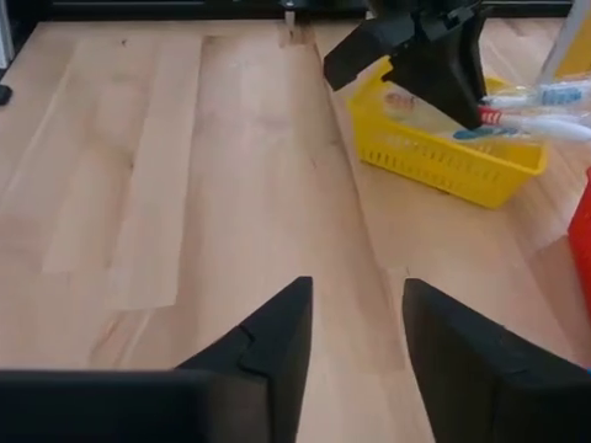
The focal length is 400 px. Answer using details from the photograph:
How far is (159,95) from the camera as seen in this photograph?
1.384 ft

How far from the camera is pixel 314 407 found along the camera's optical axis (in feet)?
0.732

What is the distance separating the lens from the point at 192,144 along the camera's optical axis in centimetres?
37.1

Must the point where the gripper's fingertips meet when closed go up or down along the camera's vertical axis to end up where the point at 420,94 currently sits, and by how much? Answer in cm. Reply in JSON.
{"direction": "up", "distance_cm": 11.4}

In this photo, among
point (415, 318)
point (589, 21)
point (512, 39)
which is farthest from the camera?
point (512, 39)

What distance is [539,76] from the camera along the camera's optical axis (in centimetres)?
42.0

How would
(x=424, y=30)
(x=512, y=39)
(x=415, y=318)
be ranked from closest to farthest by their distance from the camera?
(x=415, y=318)
(x=424, y=30)
(x=512, y=39)

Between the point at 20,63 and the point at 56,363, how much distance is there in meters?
0.370

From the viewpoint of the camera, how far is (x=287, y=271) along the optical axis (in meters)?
0.282

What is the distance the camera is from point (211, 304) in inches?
10.48

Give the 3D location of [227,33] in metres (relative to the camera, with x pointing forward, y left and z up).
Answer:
(0.513, 0.085, 0.237)

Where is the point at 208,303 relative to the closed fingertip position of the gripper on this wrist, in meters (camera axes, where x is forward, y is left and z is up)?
(0.159, 0.076, -0.035)

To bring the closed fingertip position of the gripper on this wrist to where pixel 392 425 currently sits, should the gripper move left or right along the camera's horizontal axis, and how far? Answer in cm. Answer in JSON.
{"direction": "right", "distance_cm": 3.4}

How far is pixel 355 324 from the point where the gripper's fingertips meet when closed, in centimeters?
15.7

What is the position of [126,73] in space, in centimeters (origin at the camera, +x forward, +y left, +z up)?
(44.9, 18.2, 16.1)

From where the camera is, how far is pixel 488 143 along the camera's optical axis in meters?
0.312

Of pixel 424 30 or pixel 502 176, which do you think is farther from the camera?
pixel 502 176

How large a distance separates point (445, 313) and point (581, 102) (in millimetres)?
295

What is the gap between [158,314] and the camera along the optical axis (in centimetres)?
26.2

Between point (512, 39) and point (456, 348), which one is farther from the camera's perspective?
point (512, 39)

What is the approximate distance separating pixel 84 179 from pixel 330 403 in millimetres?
264

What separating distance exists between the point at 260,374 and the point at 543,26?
678mm

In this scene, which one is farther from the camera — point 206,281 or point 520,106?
point 520,106

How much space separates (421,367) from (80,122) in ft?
1.316

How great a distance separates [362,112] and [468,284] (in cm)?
15.1

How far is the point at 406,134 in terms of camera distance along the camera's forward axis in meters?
0.300

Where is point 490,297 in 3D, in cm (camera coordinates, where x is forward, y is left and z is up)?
(26.6, -13.6, -5.3)
